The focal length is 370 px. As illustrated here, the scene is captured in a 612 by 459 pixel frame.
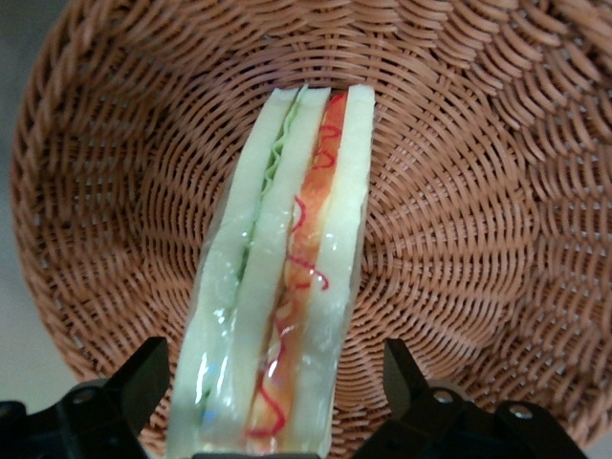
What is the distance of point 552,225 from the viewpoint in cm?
17.4

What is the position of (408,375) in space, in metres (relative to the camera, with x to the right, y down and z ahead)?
(0.032, 0.046, 0.120)

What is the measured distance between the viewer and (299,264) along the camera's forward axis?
123mm

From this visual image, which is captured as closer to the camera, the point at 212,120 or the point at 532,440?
the point at 532,440

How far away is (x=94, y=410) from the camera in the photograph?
0.10m

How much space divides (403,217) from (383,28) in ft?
0.28

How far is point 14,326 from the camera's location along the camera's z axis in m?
0.27

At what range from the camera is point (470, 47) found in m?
0.15

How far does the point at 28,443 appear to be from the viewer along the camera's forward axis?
9.2cm

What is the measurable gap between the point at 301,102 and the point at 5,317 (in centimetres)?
27.2

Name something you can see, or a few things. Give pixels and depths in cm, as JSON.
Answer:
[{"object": "sandwich", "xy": [287, 277], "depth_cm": 12.1}]

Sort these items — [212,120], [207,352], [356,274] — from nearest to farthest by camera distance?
[207,352]
[356,274]
[212,120]

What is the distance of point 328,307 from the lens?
11.9 cm

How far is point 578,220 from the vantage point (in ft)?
0.54

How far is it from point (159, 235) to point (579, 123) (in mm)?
210

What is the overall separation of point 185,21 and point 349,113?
79 mm

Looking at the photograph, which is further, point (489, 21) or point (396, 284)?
point (396, 284)

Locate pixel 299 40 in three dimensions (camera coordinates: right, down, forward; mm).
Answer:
(-4, -88, 168)
